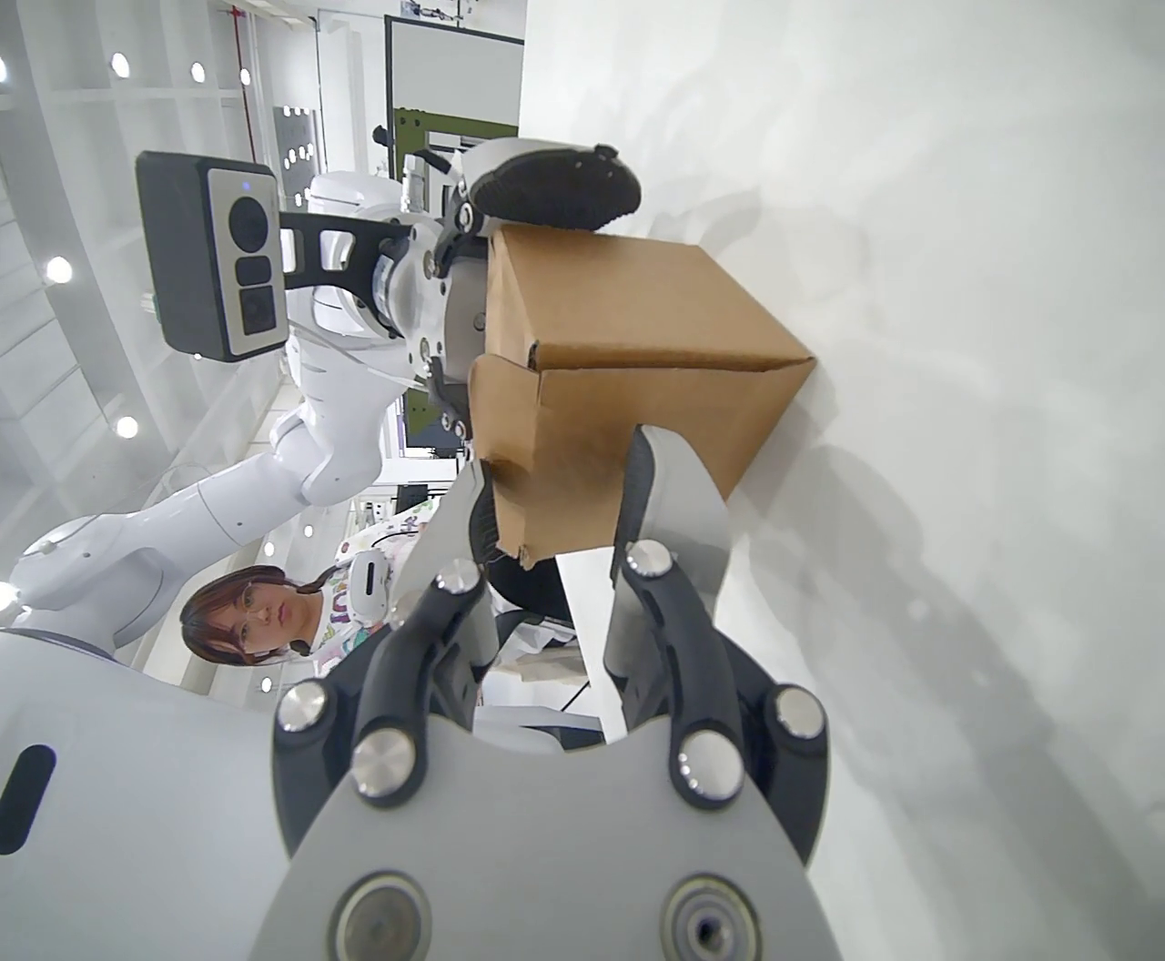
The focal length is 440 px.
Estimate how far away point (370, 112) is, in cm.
460.5
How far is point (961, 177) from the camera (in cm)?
8.1
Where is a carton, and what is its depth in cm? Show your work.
Pixel: (637, 300)
Edge pixels: (469, 388), (774, 426)
Apparent size = √((774 - 469)² + (426 - 388)²) = 307 px
True size ≈ 9.5 cm
Depth = focal length × true size / apparent size = 440 × 9.5 / 307 = 13.6 cm
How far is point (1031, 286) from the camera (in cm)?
7.1
